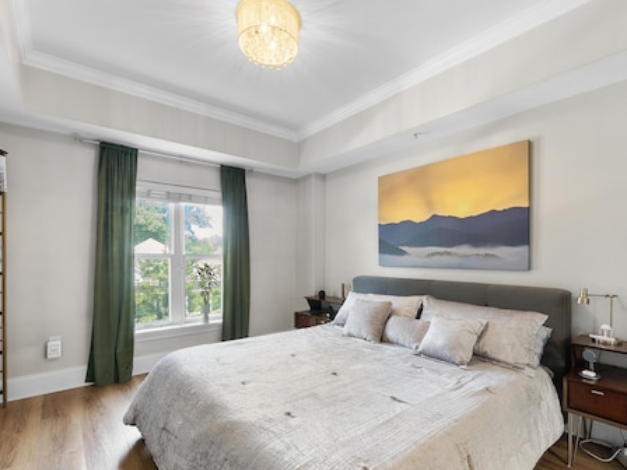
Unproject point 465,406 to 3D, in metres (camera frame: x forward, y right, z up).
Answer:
(1.50, 0.73, -0.82)

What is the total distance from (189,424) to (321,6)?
2.48 meters

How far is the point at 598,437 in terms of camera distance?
209 centimetres

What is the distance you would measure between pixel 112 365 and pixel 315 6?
3586 mm

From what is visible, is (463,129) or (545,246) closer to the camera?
(545,246)

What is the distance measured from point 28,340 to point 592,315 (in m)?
4.63

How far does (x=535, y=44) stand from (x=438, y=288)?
1890 millimetres

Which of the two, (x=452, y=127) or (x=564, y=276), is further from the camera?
(x=452, y=127)

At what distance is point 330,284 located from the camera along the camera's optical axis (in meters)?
4.41

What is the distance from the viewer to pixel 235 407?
1.55 m

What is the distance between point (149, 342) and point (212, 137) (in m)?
2.30

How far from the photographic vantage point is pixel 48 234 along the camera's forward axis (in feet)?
10.7

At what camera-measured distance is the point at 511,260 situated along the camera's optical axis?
2.59 m

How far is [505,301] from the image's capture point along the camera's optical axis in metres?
2.46

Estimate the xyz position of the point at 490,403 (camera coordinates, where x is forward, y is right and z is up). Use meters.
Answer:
(1.55, 0.88, -0.84)

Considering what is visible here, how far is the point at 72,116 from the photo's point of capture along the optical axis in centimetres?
294

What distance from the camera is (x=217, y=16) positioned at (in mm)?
2270

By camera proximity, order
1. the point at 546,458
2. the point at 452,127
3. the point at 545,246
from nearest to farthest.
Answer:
the point at 546,458 → the point at 545,246 → the point at 452,127

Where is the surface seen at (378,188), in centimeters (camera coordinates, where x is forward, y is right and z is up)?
(375, 75, 51)

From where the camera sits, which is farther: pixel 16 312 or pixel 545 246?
pixel 16 312

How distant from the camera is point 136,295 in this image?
3734 millimetres

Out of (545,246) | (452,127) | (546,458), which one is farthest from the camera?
(452,127)

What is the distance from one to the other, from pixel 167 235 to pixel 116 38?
2.02 meters
